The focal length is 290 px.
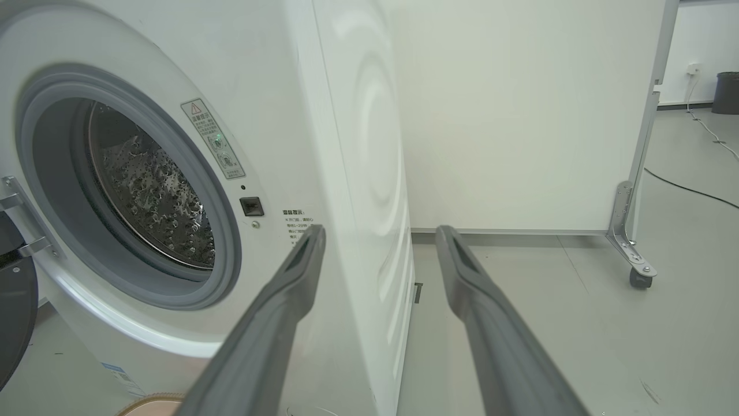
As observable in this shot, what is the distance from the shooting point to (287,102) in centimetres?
21.1

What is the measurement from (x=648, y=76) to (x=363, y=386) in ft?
2.841

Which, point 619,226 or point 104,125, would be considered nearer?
point 104,125

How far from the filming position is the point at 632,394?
0.466 m

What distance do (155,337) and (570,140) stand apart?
967mm

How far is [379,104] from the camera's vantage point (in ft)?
1.372

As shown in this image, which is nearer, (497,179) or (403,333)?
(403,333)

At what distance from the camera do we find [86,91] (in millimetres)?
261

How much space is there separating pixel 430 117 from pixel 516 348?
0.769 m

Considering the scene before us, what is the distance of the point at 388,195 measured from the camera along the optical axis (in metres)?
0.471

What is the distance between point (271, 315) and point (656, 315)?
87.2cm

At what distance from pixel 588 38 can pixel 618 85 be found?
0.128 metres

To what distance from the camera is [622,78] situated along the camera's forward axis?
607mm

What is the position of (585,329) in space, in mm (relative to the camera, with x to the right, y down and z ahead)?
(481, 224, 598)

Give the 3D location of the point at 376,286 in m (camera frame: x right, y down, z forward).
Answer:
(0.015, 0.082, 0.386)

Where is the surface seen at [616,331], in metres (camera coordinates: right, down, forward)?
(0.540, 0.226, 0.579)

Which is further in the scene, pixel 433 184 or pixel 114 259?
pixel 433 184

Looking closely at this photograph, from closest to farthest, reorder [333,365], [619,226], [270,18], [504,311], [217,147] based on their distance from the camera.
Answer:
[504,311] → [270,18] → [217,147] → [333,365] → [619,226]

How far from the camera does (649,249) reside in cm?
78.2

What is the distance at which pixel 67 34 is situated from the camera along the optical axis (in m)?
0.237

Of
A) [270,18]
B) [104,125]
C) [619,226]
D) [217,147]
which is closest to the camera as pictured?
[270,18]

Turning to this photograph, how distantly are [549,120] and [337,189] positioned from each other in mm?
681

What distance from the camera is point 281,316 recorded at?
7.1cm
